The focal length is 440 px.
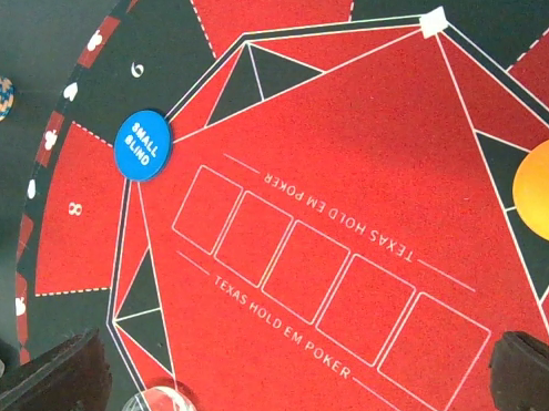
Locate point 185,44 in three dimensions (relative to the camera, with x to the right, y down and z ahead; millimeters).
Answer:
(-59, -107, 289)

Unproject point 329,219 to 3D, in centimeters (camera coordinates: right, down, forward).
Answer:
(3.0, 0.8, 23.1)

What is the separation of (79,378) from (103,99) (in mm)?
274

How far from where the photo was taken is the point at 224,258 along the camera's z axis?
0.26 metres

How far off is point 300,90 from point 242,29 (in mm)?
60

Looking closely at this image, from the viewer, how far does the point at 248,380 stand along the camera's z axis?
0.795 ft

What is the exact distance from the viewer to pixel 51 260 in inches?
12.85

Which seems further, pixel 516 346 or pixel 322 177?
pixel 322 177

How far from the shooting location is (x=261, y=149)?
0.26 metres

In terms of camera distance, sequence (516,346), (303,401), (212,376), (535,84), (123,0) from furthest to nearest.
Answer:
(123,0) → (212,376) → (303,401) → (535,84) → (516,346)

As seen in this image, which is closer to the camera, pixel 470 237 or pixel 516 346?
pixel 516 346

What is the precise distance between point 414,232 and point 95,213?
0.719 ft

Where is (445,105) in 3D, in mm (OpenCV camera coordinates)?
(84, -49, 210)

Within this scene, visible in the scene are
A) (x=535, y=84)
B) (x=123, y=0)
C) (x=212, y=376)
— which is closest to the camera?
(x=535, y=84)

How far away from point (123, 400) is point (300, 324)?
0.14 m

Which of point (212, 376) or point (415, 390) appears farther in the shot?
point (212, 376)

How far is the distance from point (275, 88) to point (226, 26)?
0.06m

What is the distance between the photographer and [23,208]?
0.35 metres

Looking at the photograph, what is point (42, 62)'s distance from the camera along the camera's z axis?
1.184ft

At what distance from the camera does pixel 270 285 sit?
0.797 ft

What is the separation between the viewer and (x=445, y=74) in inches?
8.32

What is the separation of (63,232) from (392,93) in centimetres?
25.1

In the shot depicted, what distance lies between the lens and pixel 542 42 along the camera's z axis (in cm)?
19.3
